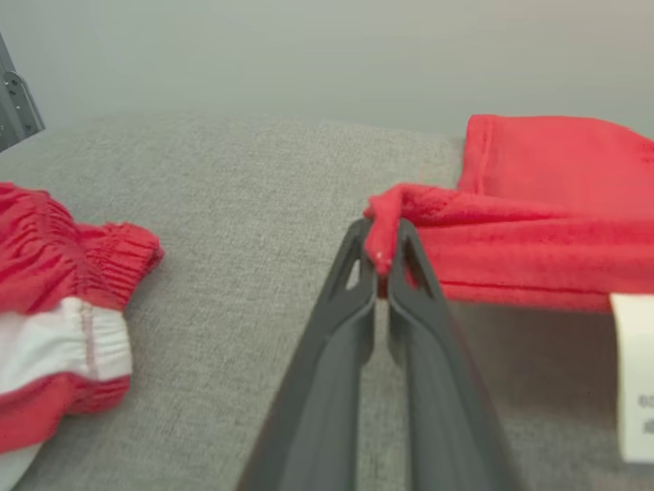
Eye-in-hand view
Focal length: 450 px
estimated 3D distance, the point at (260, 41) to the point at (438, 82): 23.9 centimetres.
the point at (19, 165) observed depth: 29.0 centimetres.
d(the point at (514, 263), the point at (559, 187)): 15.4 centimetres.
the point at (607, 83) camera distance: 50.2 centimetres.
depth of the point at (514, 263): 9.5 centimetres.
depth difference (the point at (260, 41) farther than the point at (559, 187)): 34.5 centimetres.
the point at (438, 82) depth estimate: 55.0 centimetres.
estimated depth of the point at (514, 285): 9.6 centimetres.
